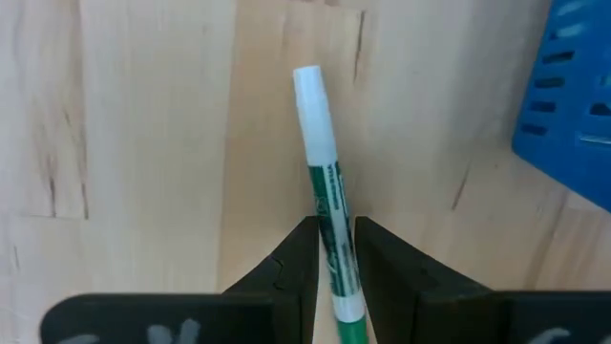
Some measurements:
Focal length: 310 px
From the fingertips, the distance to the green-and-white marker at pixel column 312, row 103 comes to 1.7 inches.
With respect to the fingers, the blue basket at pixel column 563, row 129 is located on the right.
To aim directly at the blue basket, the end effector must shift, in its own camera frame, up.
